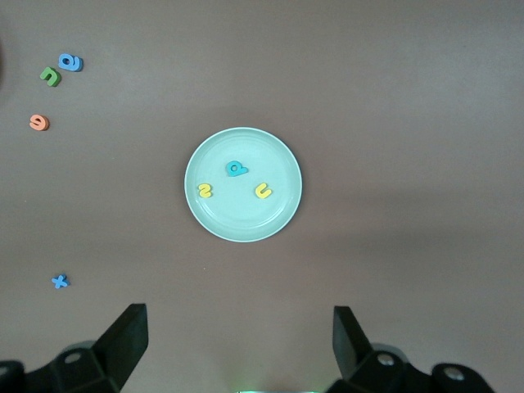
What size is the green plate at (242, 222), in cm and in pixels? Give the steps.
Actual size ≈ 20.1 cm
Edge pixels: (184, 184), (302, 184)
Apparent size = 302 - 184 = 118 px
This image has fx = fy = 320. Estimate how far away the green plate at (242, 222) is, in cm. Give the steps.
Depth = focal length × actual size / apparent size = 320 × 20.1 / 118 = 54.5 cm
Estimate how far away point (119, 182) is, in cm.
56.5
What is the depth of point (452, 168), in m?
0.554
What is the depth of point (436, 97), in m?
0.527
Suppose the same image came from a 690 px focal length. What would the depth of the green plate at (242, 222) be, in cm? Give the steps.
Depth = focal length × actual size / apparent size = 690 × 20.1 / 118 = 117.5 cm
